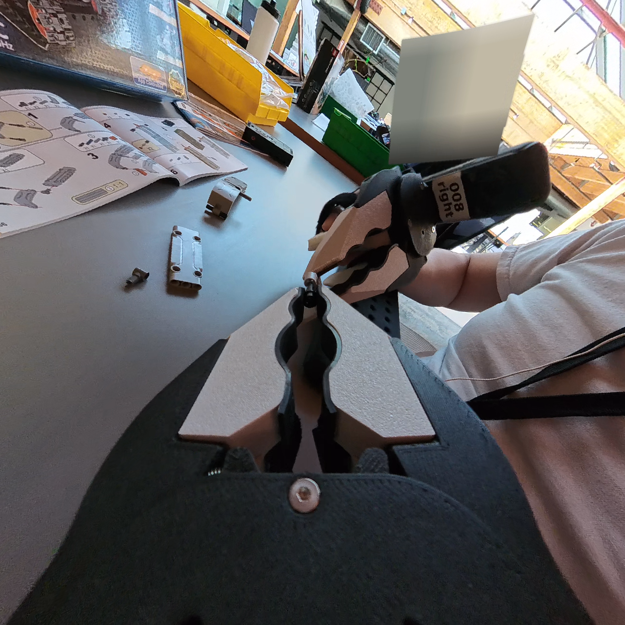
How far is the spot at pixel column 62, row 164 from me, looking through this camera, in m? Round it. 0.21
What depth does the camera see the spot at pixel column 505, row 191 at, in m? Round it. 0.19
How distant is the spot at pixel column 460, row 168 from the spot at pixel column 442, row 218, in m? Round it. 0.04
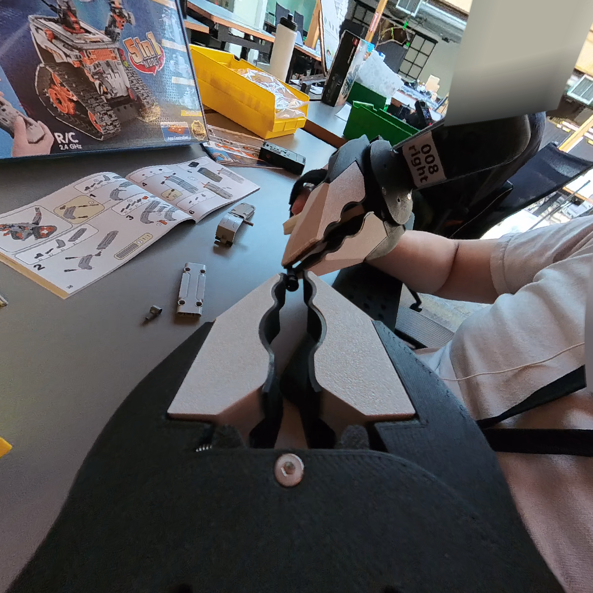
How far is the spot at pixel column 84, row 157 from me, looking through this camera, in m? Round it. 0.36
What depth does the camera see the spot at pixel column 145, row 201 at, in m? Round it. 0.32
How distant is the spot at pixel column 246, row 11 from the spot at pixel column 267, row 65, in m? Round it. 1.98
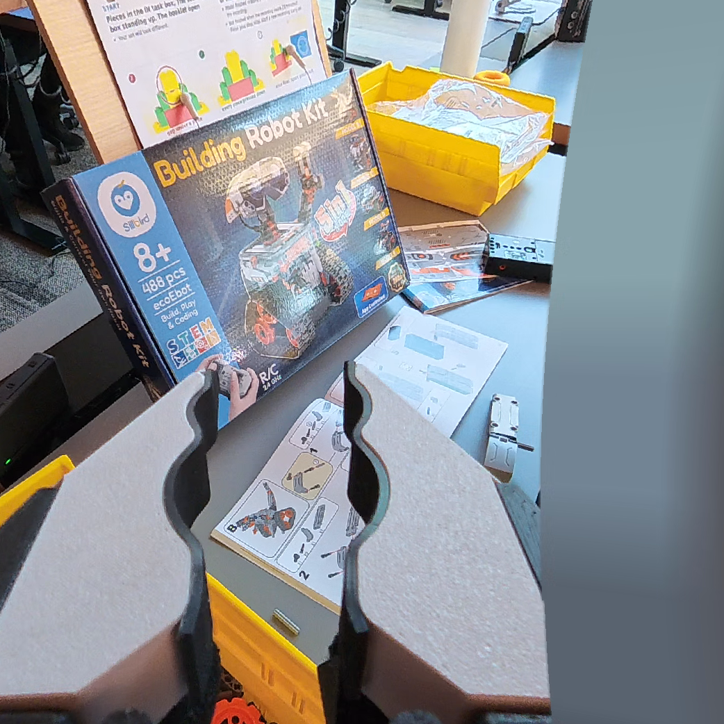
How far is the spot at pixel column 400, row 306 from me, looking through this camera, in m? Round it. 0.68
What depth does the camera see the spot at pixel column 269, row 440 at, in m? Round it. 0.50
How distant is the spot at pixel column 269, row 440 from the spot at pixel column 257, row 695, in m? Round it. 0.23
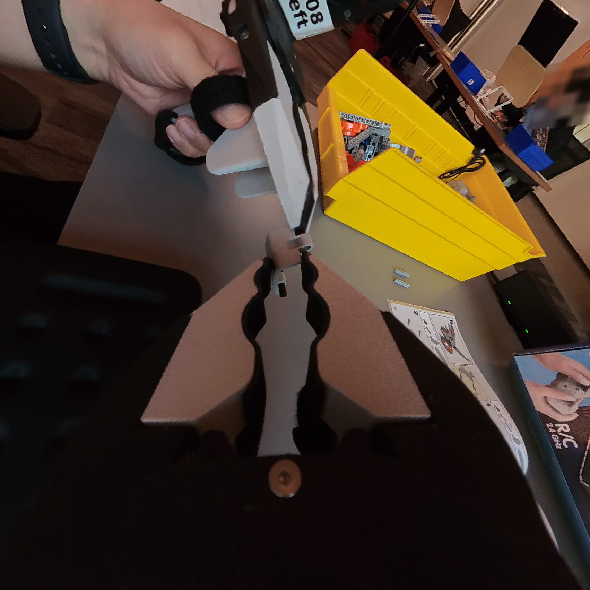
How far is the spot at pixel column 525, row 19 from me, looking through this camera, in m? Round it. 4.68
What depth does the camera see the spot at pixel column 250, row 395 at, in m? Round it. 0.07
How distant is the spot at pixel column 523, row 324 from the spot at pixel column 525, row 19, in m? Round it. 7.31
